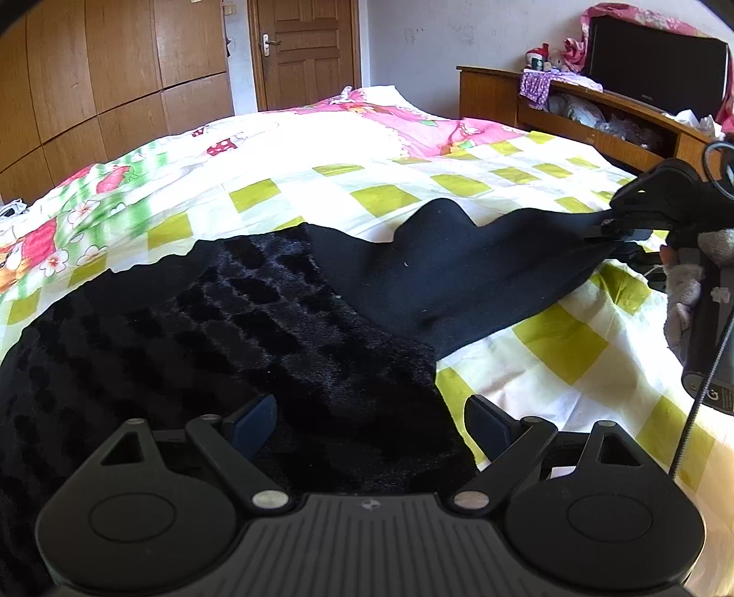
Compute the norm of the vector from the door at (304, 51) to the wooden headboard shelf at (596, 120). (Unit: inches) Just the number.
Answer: 87.7
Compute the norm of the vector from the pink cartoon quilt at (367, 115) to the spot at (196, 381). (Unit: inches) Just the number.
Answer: 20.6
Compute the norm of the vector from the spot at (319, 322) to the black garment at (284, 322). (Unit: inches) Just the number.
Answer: 1.0
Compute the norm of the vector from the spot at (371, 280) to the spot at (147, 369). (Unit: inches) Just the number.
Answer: 6.5
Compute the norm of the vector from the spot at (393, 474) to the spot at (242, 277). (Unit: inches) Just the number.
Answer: 7.5
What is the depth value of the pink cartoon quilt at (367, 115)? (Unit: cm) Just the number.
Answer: 52.0
